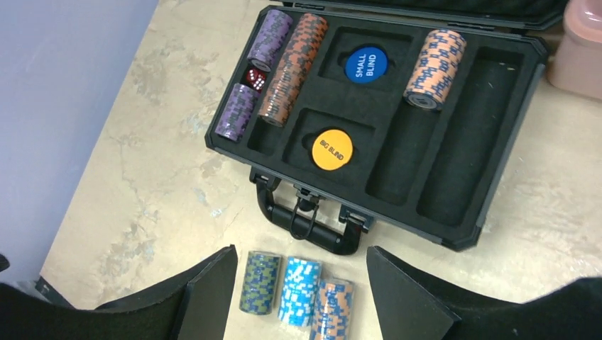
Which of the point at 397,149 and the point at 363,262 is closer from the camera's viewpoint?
the point at 397,149

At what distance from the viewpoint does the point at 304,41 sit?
0.356 meters

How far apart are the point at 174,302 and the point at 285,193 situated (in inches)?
12.84

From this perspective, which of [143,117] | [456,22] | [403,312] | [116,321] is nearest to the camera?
[116,321]

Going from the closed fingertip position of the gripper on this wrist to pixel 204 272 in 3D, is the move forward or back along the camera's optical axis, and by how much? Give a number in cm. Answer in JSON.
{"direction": "back", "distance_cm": 4.8}

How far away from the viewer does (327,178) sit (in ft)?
1.108

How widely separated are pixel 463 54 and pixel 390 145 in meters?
0.112

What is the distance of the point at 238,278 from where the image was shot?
1.320 feet

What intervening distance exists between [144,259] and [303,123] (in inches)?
13.02

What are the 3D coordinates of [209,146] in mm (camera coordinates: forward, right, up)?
(399, -126, 35)

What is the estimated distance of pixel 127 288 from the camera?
0.473 m

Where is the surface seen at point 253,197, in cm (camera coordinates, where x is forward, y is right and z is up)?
(41.9, -7.3, -3.2)

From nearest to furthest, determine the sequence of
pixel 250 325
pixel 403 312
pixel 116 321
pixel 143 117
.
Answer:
pixel 116 321 → pixel 403 312 → pixel 250 325 → pixel 143 117

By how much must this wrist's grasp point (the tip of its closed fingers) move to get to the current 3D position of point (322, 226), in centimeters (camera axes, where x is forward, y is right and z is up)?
(20.6, 2.1, -2.4)

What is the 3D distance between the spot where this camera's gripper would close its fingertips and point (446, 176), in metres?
0.208

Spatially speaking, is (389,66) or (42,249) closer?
(389,66)

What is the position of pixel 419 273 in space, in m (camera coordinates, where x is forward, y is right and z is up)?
(0.097, 0.036, -0.032)

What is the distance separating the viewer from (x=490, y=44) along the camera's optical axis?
0.291m

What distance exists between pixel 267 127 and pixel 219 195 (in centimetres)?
12.8

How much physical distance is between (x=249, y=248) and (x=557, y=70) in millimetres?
383

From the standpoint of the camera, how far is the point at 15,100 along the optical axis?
1.573 ft

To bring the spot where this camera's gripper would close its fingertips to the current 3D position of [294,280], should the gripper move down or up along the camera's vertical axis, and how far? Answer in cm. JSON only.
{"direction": "down", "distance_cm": 7.8}

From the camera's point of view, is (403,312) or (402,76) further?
(402,76)

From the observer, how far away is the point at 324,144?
1.161 ft

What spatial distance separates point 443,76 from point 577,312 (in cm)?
28.7

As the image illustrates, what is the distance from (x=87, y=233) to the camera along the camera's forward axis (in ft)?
1.756

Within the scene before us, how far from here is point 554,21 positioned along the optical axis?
0.267m
